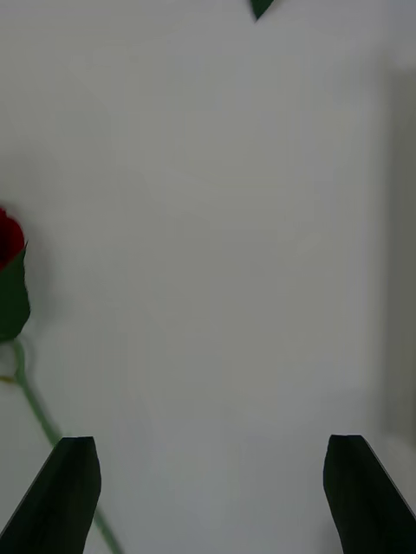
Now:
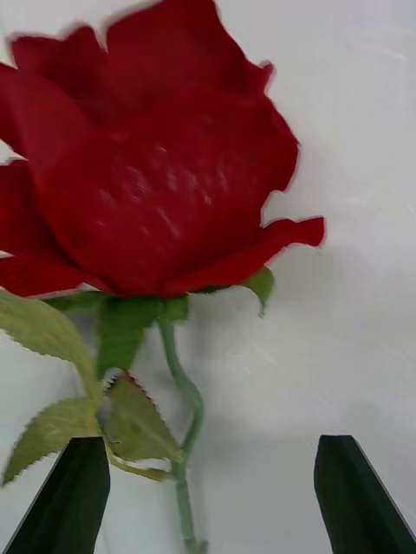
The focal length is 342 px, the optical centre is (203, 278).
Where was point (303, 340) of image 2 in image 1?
out of view
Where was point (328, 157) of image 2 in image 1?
out of view
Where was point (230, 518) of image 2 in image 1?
out of view
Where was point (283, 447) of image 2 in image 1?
out of view
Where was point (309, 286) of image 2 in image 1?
out of view
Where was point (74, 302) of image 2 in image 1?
out of view
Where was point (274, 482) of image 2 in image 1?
out of view
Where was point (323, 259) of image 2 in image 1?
out of view
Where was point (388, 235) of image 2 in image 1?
out of view
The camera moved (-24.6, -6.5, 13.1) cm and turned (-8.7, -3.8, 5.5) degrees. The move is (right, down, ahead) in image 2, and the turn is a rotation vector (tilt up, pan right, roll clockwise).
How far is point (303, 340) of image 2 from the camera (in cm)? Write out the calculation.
Same point in image 1: out of view, so can't triangulate
Depth by eye ≈ 13.2 cm
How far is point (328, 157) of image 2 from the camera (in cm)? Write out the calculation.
Same point in image 1: out of view, so can't triangulate
Depth by eye ≈ 11.7 cm
